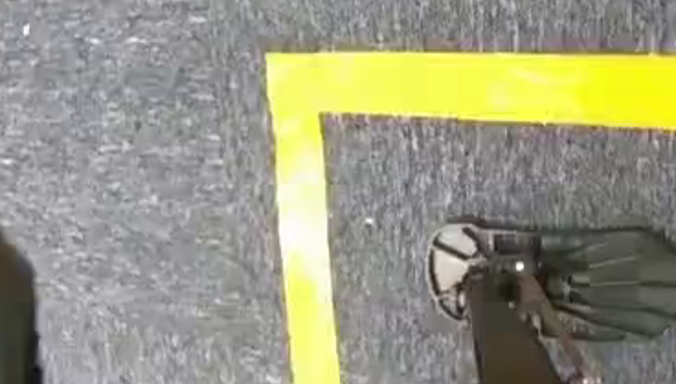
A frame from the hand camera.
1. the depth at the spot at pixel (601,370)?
66.1 centimeters.
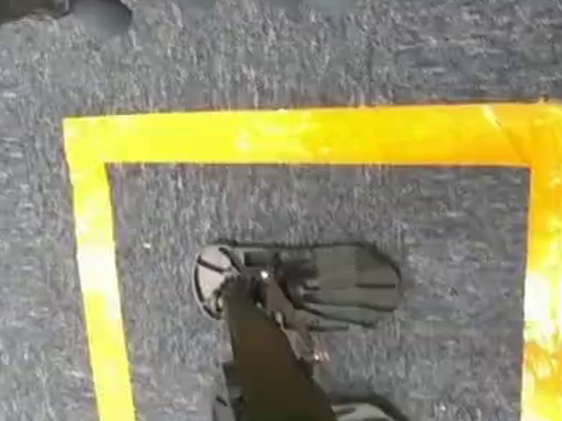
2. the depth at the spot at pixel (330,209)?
64.2 centimeters.
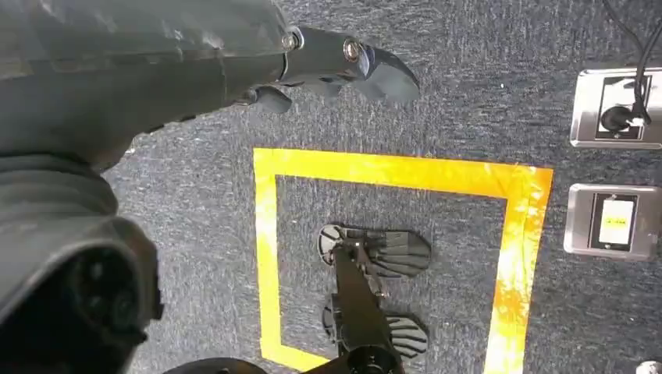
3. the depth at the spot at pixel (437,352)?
65.9 centimeters.
